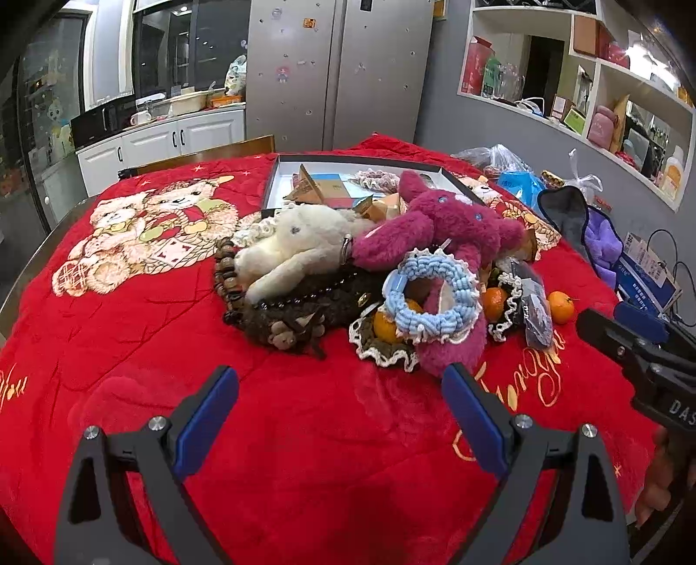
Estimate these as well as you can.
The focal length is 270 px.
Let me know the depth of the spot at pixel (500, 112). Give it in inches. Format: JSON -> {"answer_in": 28.4}
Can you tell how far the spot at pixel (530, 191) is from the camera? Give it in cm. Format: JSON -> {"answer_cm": 42.2}
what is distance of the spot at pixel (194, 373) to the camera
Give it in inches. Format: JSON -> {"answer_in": 6.4}
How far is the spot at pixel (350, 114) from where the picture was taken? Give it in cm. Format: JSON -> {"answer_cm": 110.7}
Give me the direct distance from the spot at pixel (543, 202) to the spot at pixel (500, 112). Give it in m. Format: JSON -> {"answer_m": 0.644}
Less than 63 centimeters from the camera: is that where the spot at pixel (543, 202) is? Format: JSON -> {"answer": true}
